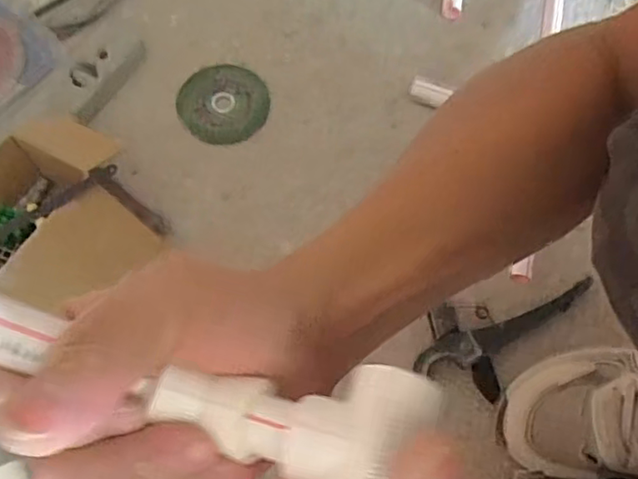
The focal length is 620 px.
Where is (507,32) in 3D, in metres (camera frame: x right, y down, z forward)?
(0.219, -0.238, 0.747)

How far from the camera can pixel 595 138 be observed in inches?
11.64

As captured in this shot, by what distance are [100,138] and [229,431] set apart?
44.3cm

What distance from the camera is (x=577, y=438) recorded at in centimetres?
49.4

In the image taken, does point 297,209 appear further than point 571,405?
Yes

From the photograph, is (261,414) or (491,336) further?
(491,336)

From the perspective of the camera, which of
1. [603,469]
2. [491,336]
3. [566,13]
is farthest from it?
[566,13]

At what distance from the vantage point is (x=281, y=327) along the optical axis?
0.709ft

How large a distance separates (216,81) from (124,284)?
1.654ft

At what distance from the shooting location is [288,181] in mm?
631

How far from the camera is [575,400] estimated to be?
507mm

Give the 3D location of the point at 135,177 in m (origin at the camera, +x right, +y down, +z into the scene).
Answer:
(-0.183, -0.061, 0.620)

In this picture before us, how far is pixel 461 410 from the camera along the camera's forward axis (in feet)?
1.895

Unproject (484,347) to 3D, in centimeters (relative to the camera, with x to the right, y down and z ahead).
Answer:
(15.5, 10.2, 57.4)

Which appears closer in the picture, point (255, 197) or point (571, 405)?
point (571, 405)

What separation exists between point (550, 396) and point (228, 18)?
49.4 cm

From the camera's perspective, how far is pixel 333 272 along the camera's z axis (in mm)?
243

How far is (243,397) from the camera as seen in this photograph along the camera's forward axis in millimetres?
202

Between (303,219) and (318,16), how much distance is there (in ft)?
0.758

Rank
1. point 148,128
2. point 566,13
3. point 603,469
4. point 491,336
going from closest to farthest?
point 603,469 → point 491,336 → point 148,128 → point 566,13

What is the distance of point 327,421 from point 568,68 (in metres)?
0.219

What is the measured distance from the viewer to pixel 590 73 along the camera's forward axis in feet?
0.999

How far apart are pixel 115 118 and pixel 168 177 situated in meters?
0.082
